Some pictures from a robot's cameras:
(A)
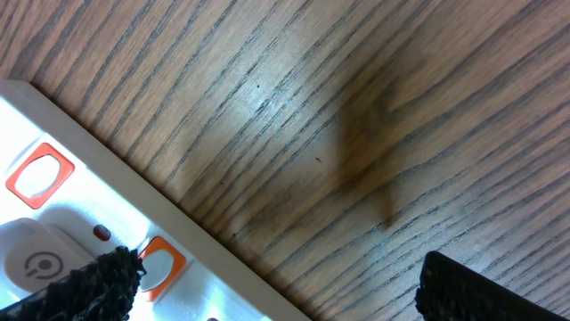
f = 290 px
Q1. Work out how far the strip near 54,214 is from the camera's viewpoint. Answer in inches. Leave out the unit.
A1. 4.1

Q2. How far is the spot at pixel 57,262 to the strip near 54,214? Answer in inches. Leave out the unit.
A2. 1.0

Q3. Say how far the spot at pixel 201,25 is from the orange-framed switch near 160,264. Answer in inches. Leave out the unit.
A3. 3.5

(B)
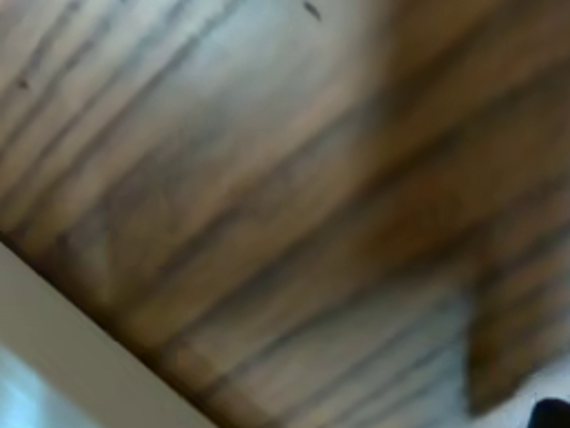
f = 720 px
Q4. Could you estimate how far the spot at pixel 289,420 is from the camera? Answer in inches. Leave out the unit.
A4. 4.6

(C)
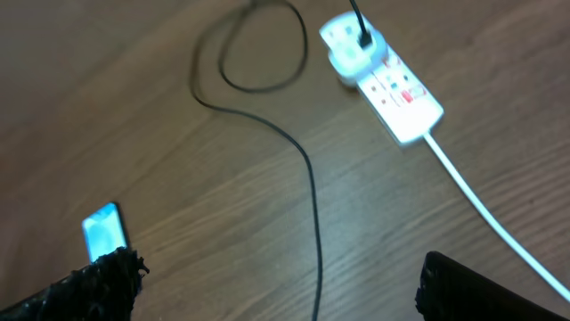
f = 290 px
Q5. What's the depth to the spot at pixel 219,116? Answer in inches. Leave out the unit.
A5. 18.5

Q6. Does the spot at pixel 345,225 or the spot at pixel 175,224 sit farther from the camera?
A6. spot at pixel 175,224

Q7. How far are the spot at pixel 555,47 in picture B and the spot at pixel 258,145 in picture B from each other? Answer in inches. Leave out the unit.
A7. 1.5

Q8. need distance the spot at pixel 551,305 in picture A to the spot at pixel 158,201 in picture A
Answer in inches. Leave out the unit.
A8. 6.4

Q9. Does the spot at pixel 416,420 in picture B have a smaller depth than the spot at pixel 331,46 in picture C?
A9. Yes

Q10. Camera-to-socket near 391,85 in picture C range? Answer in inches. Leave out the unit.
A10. 14.4

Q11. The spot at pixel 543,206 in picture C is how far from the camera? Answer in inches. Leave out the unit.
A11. 12.1

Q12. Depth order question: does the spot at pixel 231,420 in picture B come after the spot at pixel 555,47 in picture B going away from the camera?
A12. Yes

